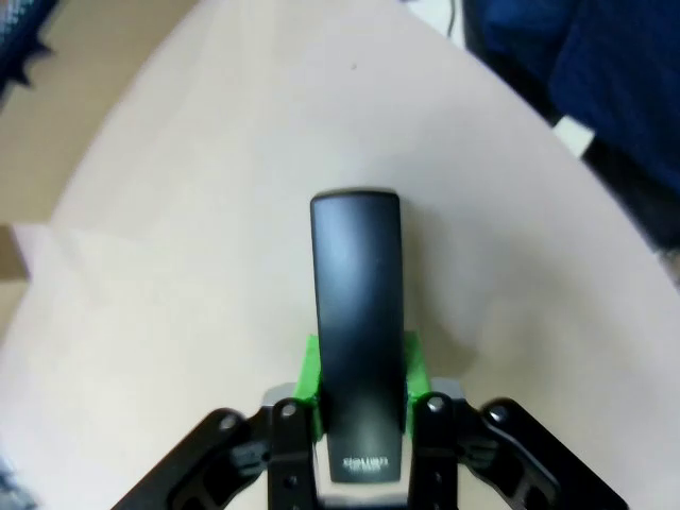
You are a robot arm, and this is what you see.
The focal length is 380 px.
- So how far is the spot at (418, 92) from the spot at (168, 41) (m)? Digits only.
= 0.168
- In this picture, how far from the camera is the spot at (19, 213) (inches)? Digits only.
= 8.4
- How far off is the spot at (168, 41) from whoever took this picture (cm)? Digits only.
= 21.1
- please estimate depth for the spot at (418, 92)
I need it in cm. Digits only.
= 17.8
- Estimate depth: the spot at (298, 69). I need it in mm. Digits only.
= 192
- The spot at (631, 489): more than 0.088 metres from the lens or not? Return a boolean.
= True
